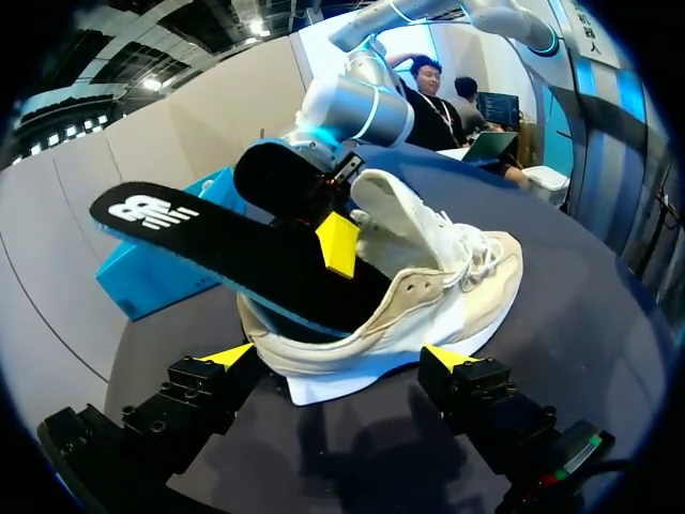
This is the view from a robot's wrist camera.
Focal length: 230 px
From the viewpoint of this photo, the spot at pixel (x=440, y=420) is 14.1 centimetres away.
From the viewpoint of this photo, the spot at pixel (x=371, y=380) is 17.6 centimetres away.
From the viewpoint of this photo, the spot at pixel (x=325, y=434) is 15.5 centimetres away.
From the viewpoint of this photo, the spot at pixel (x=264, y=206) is 20.5 centimetres away.
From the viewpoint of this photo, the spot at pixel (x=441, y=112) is 114.1 centimetres away.
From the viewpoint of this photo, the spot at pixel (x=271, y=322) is 13.8 centimetres away.
